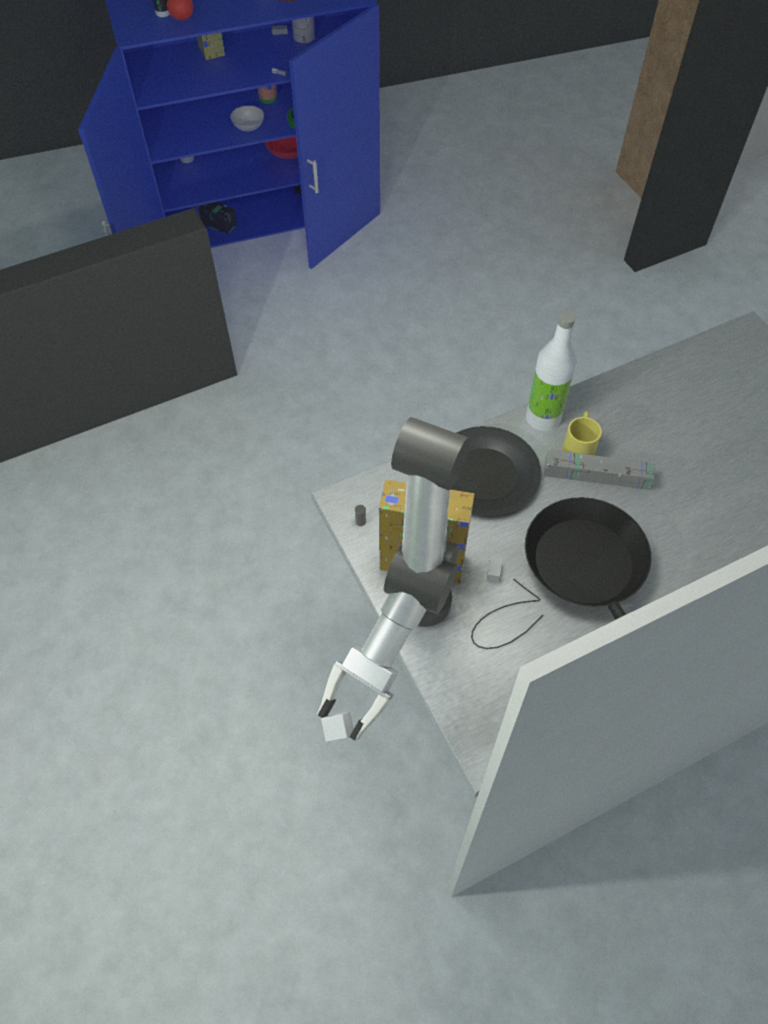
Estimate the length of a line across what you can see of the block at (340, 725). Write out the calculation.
True span ~ 4.5 cm
Endpoints: (323, 729), (352, 723)
Span in pixels = sqrt((352 - 323)**2 + (729 - 723)**2) = 30 px
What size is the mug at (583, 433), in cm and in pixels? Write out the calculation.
True span ~ 6.5 cm
Endpoints: (568, 429), (599, 438)
Span in pixels = sqrt((599 - 568)**2 + (438 - 429)**2) = 32 px
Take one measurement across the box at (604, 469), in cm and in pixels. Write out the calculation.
True span ~ 22.0 cm
Endpoints: (544, 462), (654, 476)
Span in pixels = sqrt((654 - 544)**2 + (476 - 462)**2) = 111 px
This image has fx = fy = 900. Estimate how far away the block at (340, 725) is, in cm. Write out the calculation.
Depth = focal length * true span / span in pixels = 900 * 4.5 / 30 = 135.0 cm
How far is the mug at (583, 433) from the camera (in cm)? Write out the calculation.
Depth = focal length * true span / span in pixels = 900 * 6.5 / 32 = 182.8 cm
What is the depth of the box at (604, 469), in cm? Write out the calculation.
Depth = focal length * true span / span in pixels = 900 * 22.0 / 111 = 178.4 cm
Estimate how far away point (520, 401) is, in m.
2.988
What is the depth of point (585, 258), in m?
3.352
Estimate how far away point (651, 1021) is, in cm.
203.0
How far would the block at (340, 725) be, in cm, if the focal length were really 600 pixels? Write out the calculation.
Depth = focal length * true span / span in pixels = 600 * 4.5 / 30 = 90.0 cm
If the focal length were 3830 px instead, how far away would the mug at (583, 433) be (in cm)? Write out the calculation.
Depth = focal length * true span / span in pixels = 3830 * 6.5 / 32 = 778.0 cm
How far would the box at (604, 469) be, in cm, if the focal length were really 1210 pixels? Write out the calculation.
Depth = focal length * true span / span in pixels = 1210 * 22.0 / 111 = 239.8 cm
